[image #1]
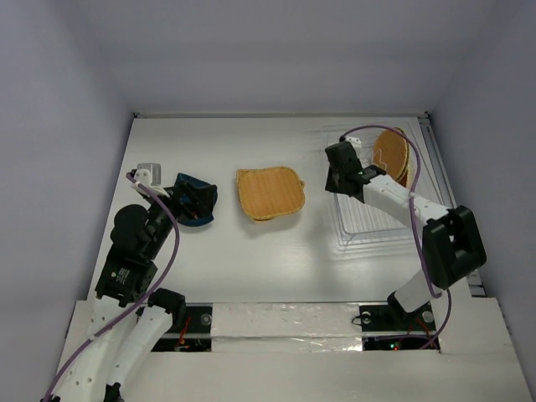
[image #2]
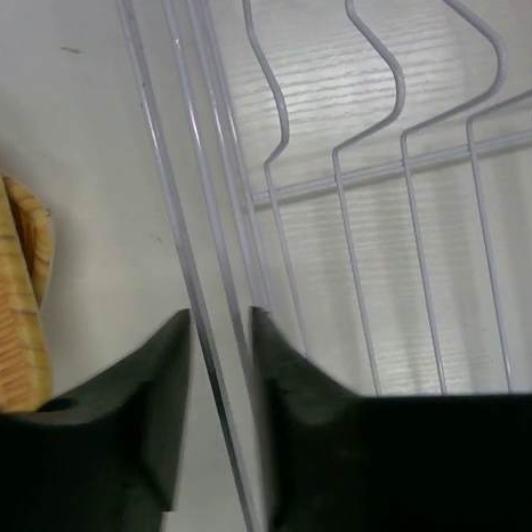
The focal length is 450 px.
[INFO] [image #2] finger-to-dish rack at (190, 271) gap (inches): 3.9
